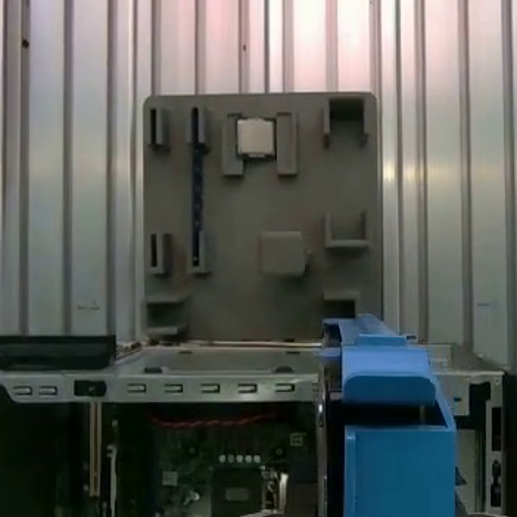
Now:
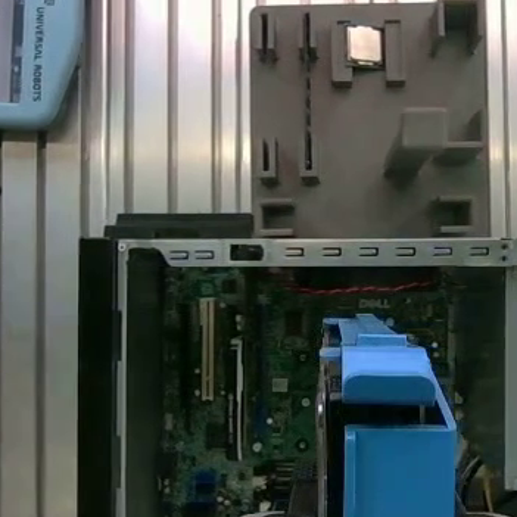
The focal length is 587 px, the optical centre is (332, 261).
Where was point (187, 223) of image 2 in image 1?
[44, 347]
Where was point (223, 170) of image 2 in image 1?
[118, 258]
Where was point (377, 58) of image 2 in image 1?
[269, 150]
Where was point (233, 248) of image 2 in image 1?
[77, 383]
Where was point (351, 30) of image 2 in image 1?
[241, 123]
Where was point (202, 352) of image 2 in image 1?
[90, 449]
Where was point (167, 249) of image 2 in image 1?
[11, 385]
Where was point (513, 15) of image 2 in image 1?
[409, 103]
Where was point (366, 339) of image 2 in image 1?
on the gripper
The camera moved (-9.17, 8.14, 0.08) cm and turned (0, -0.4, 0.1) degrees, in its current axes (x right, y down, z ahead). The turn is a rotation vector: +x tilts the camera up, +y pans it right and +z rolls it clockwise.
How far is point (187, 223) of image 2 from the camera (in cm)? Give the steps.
Same point in image 1: (44, 347)
Lens distortion: small
Without the rotation = (44, 347) rotated by (0, 0.4, -0.1) degrees = (49, 347)
Disparity in x = 49 - 187 = -138 px
Pixels from centre = 49 - 332 = -283 px
Depth = (focal length · move right - pixels from centre · move ahead) / disparity = (587 · (-9.17) - (-283) · 0.08) / (-138) = (-5382.79 - (-22.64)) / (-138) = -5360.15 / (-138) = 38.8 cm
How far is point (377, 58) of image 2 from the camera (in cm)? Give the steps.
Same point in image 1: (269, 150)
Lens distortion: small
Without the rotation = (269, 150) rotated by (0, 0.4, -0.1) degrees = (273, 150)
Disparity in x = 273 - 377 = -104 px
Pixels from centre = 273 - 332 = -59 px
Depth = (focal length · move right - pixels from centre · move ahead) / disparity = (587 · (-9.17) - (-59) · 0.08) / (-104) = (-5382.79 - (-4.72)) / (-104) = -5378.07 / (-104) = 51.7 cm
